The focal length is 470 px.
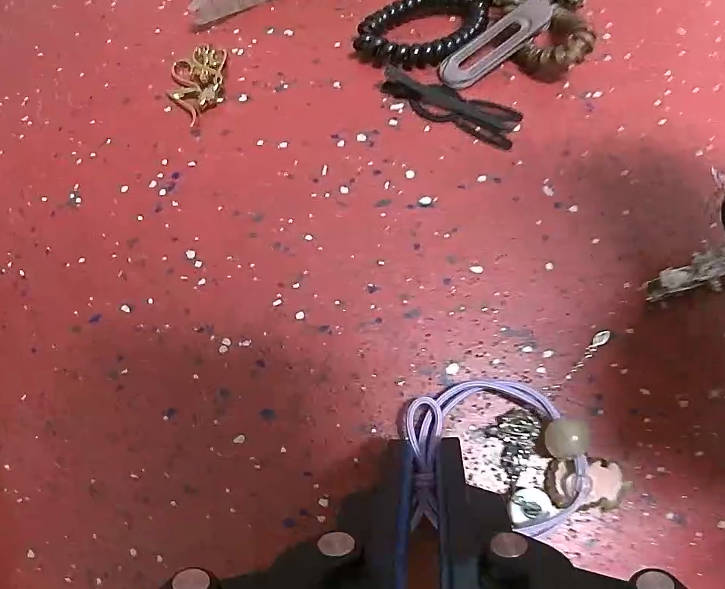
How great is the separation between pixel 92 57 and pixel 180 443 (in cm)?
20.1

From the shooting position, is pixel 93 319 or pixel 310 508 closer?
pixel 310 508

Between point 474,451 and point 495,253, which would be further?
point 495,253

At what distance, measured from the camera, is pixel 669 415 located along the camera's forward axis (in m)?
0.131

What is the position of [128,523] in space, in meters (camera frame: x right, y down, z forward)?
(-0.078, 0.070, 0.125)

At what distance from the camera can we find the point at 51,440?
134mm

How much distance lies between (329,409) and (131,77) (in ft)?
0.579

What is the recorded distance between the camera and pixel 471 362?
5.47 inches

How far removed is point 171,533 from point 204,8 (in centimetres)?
21.2

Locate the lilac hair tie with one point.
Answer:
(452, 395)

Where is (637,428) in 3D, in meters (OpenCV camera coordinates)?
(0.089, 0.043, 0.130)

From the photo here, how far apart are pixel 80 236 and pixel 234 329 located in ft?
0.260

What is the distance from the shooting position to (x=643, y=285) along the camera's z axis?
0.479 ft

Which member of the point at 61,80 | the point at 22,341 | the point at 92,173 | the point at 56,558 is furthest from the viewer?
the point at 61,80

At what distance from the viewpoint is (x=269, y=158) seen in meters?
0.166

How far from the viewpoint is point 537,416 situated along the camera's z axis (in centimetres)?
13.3

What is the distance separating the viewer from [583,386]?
0.444ft

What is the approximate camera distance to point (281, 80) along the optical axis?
179 millimetres
